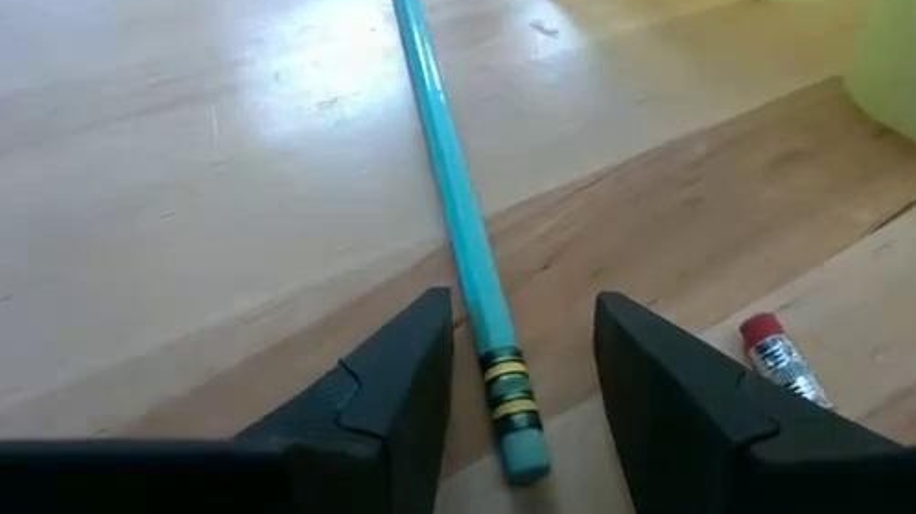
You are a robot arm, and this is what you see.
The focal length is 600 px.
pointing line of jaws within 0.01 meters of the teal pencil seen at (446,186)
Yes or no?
no
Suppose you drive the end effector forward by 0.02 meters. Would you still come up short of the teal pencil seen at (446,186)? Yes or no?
yes
